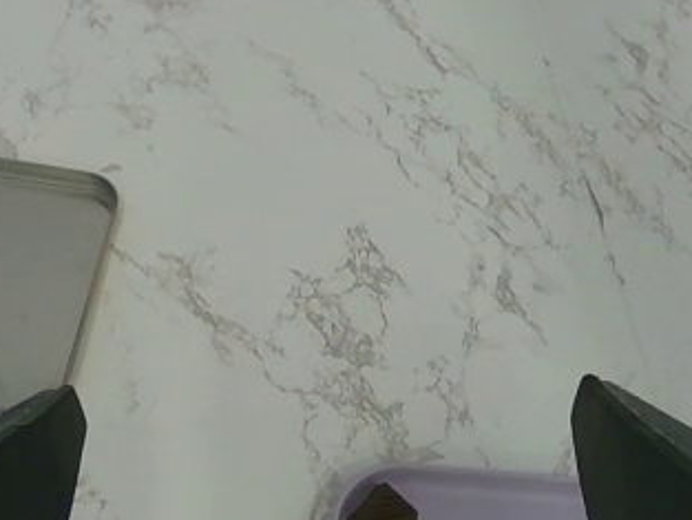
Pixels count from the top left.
### please estimate depth for point (164, 240)
In millimeters, please.
496mm

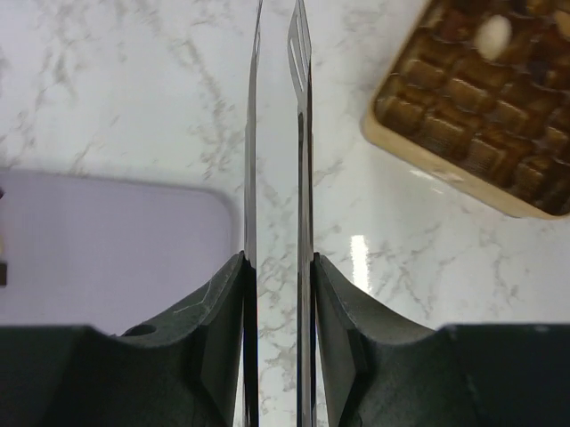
### please estimate depth for point (331, 129)
In millimeters, please.
339mm

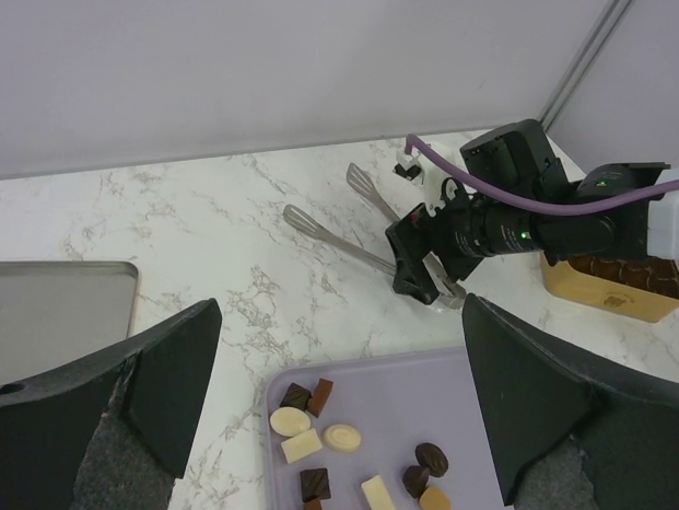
### please estimate depth for point (604, 204)
In millimeters, please.
315mm

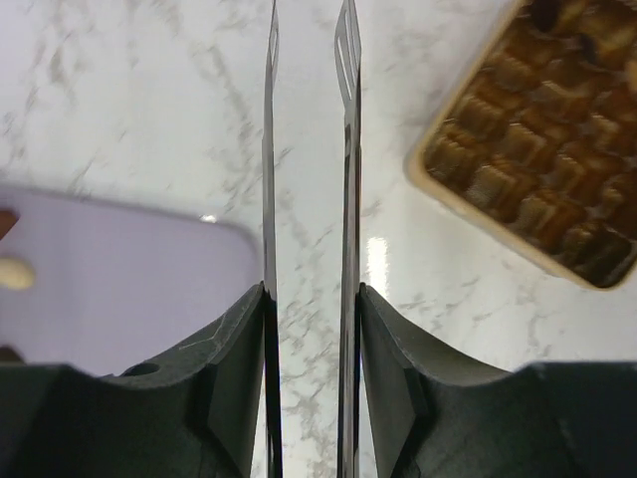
### please estimate depth for point (131, 29)
In millimeters, please.
340mm

